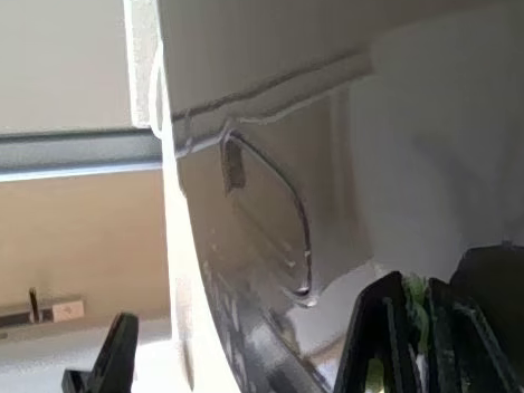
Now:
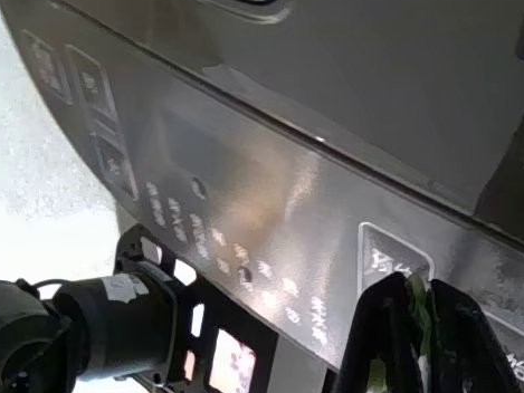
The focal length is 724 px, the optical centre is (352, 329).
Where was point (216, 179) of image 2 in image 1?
out of view
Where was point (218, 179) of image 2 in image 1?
out of view
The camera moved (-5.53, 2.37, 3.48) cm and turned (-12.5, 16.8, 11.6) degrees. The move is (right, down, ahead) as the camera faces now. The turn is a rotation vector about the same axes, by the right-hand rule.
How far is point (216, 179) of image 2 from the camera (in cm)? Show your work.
Match in image 1: out of view, so can't triangulate
Depth ≈ 18.5 cm
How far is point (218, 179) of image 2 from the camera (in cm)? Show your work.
Match in image 1: out of view, so can't triangulate
Depth ≈ 18.4 cm
